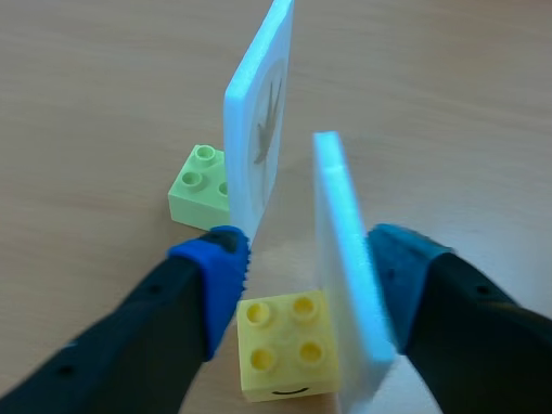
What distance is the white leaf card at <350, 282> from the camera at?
About 9 cm.
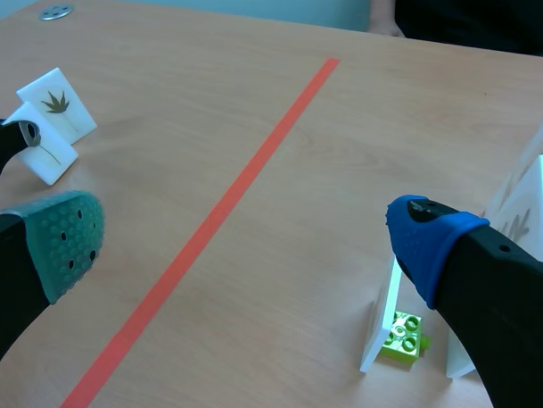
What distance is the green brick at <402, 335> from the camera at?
About 27 cm.
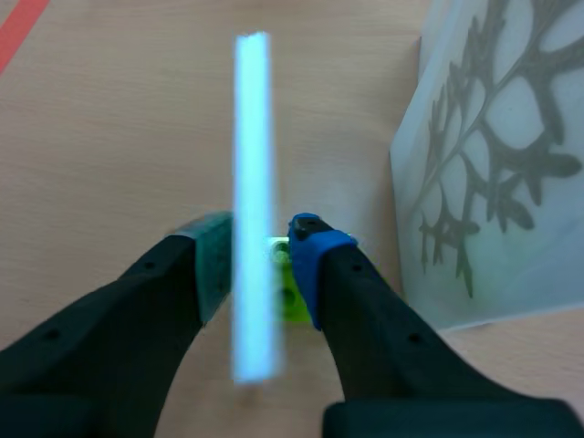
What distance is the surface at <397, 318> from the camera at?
About 7 cm.
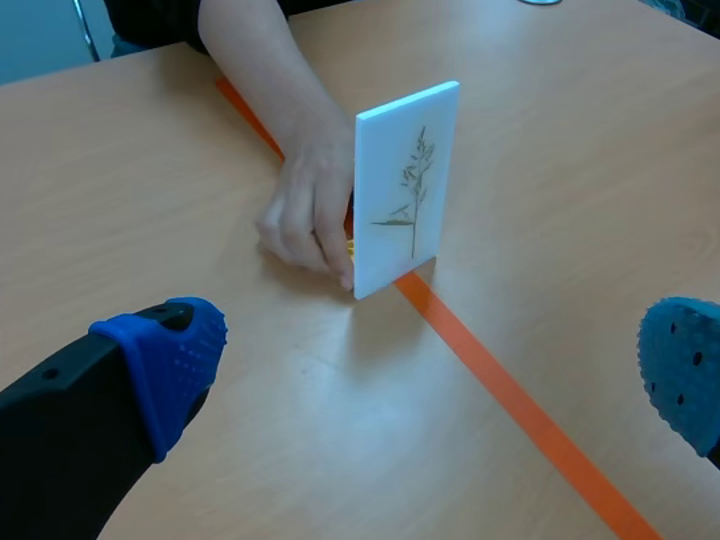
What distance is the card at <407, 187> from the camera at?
About 34 cm.
